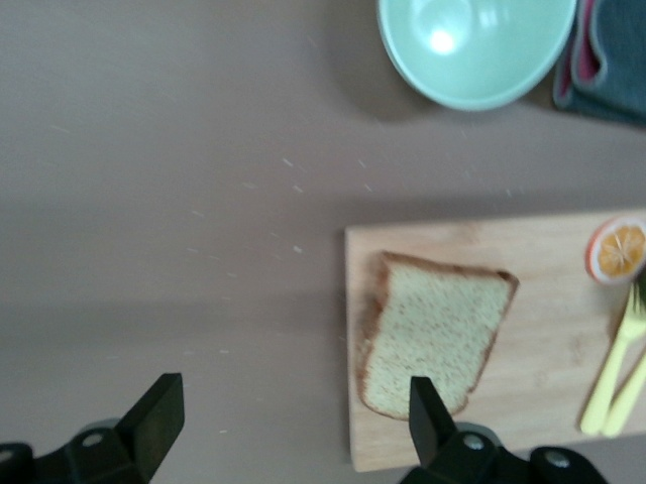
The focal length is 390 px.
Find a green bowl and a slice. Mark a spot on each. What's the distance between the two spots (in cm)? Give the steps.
Green bowl: pixel (471, 54), depth ≈ 27.0 cm
Slice: pixel (431, 325), depth ≈ 31.6 cm
Difference in the image plane ≈ 19.8 cm
Depth difference = 31.6 − 27.0 = 4.6 cm
Distance = √(difference in the image plane² + depth difference²) = √(19.8² + 4.6²) = 20.3 cm
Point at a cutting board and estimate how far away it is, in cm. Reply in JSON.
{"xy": [559, 325], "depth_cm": 34.9}
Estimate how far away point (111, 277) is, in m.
0.302
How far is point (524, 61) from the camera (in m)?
0.250
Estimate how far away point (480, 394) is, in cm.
36.3
